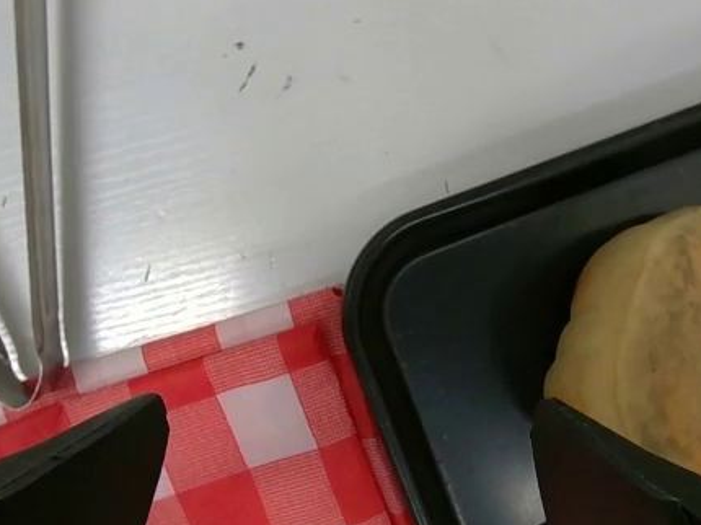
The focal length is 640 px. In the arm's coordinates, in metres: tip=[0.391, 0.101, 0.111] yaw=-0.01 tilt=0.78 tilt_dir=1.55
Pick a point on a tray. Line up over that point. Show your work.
Tray: at (400, 383)
Spot straight below the gripper: (353, 364)
Offset right in the picture ≈ 0.017 m
Offset up in the picture ≈ -0.010 m
Picture right, in the arm's axes = (cos(yaw), sin(yaw)) = (cos(-0.01), sin(-0.01)) = (1.000, -0.010)
Picture up, in the arm's axes = (-sin(yaw), cos(yaw)) = (0.010, 1.000)
Move = offset right × picture right + offset up × picture up = 0.017 × (1.000, -0.010) + (-0.010) × (0.010, 1.000) = (0.017, -0.010) m
New position = tip + move = (0.391, 0.101) + (0.017, -0.010) = (0.408, 0.091) m
Length of the move = √(0.017² + (-0.010)²) = 0.01972 m
Already lined up (within 0.02 m)? 0.01972 < 0.02, so yes
